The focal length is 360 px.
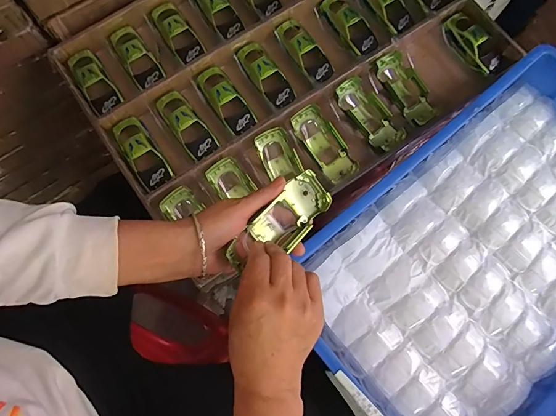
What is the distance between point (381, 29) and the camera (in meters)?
0.617

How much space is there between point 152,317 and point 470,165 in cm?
104.3

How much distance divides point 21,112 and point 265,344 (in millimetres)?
688

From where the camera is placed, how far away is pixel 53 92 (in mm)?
680

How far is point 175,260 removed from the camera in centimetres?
32.6

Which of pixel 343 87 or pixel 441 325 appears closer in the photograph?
pixel 441 325

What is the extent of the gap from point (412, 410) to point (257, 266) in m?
0.320

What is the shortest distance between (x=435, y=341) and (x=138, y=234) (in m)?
0.394

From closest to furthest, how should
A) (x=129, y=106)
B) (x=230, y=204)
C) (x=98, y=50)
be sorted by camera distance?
(x=230, y=204)
(x=129, y=106)
(x=98, y=50)

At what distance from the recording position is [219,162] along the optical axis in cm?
54.1

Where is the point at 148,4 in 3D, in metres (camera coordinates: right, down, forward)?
(-0.218, -0.345, 0.601)

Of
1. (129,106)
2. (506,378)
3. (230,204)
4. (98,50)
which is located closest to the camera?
(230,204)

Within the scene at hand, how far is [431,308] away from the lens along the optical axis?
47.6cm

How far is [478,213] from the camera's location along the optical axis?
0.516m

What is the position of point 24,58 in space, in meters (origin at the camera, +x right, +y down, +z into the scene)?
(-0.409, -0.242, 0.575)

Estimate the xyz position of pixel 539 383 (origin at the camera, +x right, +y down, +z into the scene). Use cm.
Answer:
(35.3, 23.7, 48.0)

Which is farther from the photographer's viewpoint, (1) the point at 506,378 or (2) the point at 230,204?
(1) the point at 506,378

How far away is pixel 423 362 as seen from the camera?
468mm

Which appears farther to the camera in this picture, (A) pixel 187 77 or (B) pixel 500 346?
(A) pixel 187 77

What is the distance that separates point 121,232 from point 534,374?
21.27 inches

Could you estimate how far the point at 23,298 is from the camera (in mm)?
303

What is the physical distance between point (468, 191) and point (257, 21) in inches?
16.79

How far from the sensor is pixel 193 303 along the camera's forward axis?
0.906 metres
